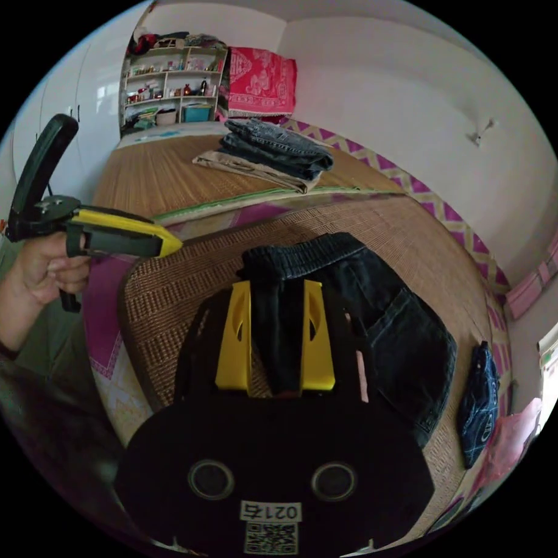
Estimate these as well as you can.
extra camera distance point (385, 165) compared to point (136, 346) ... 129.9 cm.
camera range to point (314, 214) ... 51.0 cm.
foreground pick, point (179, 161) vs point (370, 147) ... Point (179, 161).
